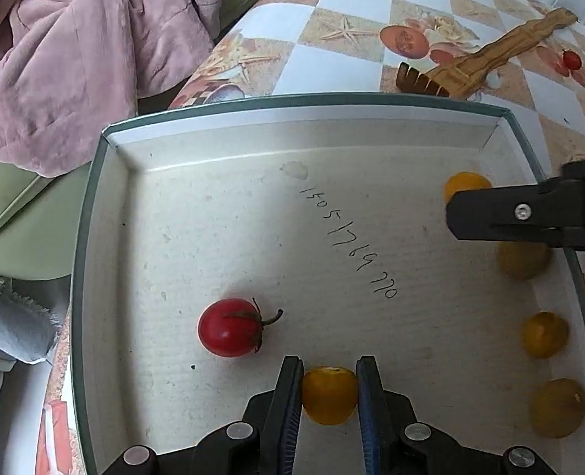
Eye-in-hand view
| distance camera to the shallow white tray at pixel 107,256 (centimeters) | 13.2 |
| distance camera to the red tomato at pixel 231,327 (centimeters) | 11.5 |
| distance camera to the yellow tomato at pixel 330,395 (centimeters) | 10.5 |
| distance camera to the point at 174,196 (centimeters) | 16.0 |
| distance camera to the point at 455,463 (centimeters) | 5.5 |
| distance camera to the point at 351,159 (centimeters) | 16.8 |
